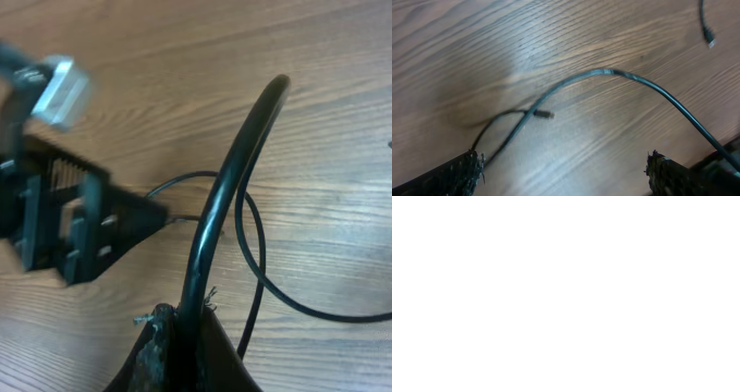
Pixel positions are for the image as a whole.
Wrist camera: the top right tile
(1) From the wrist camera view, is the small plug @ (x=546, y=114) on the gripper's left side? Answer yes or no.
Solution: Yes
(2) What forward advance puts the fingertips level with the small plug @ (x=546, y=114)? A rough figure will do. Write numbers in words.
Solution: One hundred eighty-one millimetres
